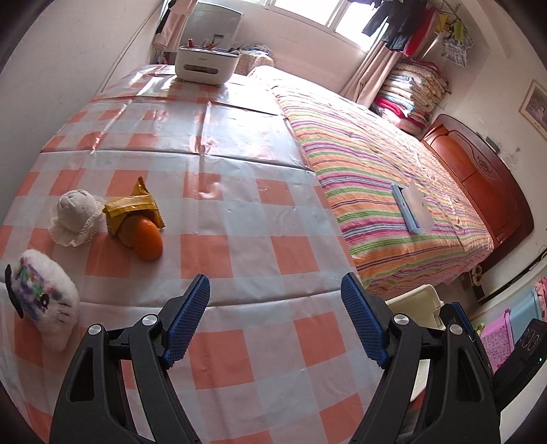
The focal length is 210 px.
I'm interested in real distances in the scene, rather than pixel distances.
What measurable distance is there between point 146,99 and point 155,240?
1.417 ft

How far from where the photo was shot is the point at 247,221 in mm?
274

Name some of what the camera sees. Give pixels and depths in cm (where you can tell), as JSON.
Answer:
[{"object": "orange-and-white checked plastic tablecloth", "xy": [239, 211], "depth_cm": 28.0}, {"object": "lace-edged bonnet", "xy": [75, 219]}, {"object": "crumpled yellow foil wrapper", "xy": [132, 209], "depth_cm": 16.9}, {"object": "striped cover", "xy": [392, 170], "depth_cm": 61.4}, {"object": "dark bow", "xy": [11, 294]}, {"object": "round orange fruit", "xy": [147, 239], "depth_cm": 18.1}]

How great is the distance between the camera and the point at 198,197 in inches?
10.56

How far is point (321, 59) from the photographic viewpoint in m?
1.99

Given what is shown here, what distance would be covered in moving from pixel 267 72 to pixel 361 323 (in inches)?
52.18

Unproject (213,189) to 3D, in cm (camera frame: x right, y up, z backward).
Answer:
(-8.6, 5.1, -28.7)

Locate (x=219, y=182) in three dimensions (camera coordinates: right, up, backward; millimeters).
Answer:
(-81, 62, -299)

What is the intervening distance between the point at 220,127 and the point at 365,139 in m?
0.56

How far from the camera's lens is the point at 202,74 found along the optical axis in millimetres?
499

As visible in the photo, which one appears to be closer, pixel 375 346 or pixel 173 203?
pixel 375 346

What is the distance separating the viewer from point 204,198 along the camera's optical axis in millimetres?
271

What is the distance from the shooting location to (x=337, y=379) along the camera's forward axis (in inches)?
7.09

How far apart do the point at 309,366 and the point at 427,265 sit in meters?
0.49

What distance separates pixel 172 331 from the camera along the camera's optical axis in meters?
0.07

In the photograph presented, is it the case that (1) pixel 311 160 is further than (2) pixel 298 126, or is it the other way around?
(2) pixel 298 126

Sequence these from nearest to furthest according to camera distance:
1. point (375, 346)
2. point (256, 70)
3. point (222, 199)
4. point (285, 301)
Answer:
point (375, 346) < point (285, 301) < point (222, 199) < point (256, 70)

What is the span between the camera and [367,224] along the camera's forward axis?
0.38 m
